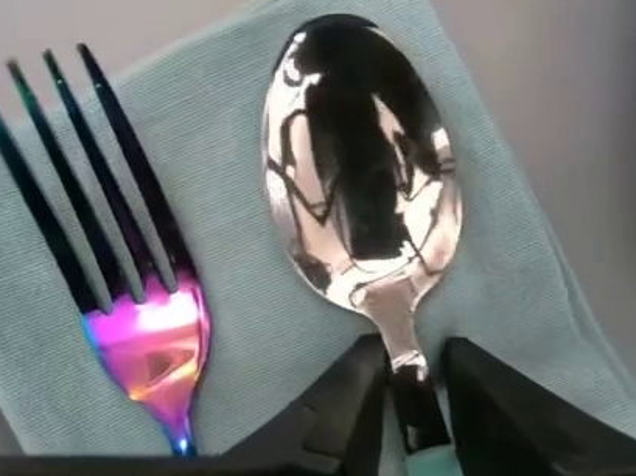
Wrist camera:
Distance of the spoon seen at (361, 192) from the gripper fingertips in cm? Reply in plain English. About 4cm from the spoon seen at (361, 192).
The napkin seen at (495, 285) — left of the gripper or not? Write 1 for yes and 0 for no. 0
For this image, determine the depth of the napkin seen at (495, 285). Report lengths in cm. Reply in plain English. Looks like 11cm.
